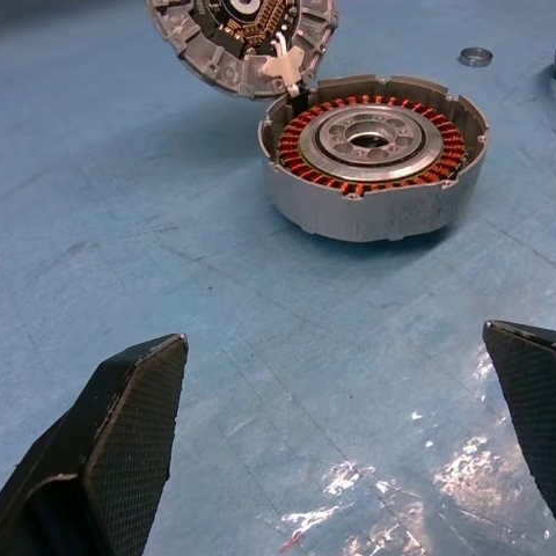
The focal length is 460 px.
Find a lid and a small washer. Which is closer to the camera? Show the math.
Lid: pixel (254, 49), depth ≈ 20.1 cm
Small washer: pixel (475, 57), depth ≈ 28.6 cm
Comparison: 20.1 < 28.6
Closer: lid
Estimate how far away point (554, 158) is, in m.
0.217
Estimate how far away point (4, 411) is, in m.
0.147
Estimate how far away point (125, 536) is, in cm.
7.2
